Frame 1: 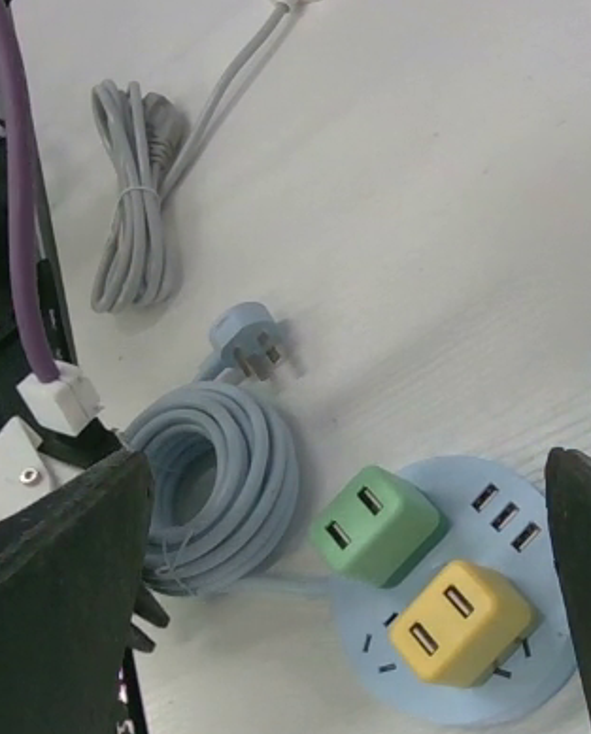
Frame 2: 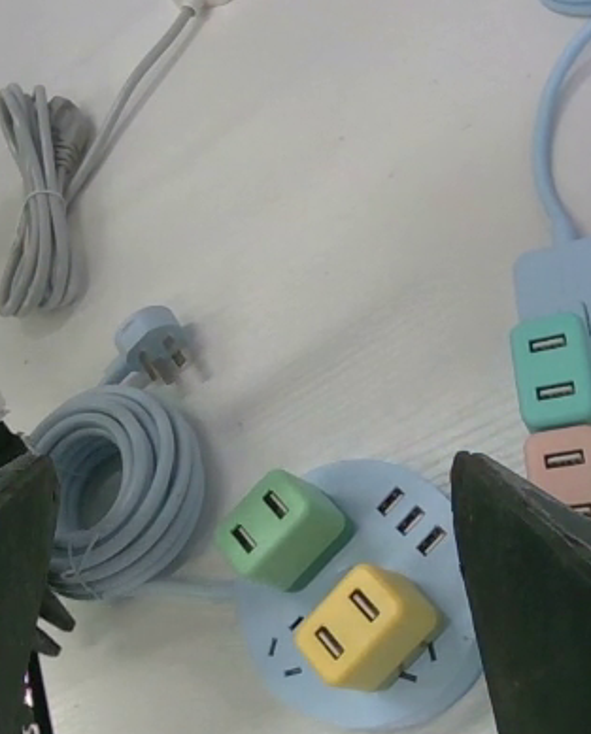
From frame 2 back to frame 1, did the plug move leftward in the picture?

no

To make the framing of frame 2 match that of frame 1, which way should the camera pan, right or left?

left

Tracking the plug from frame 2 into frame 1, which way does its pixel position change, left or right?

right

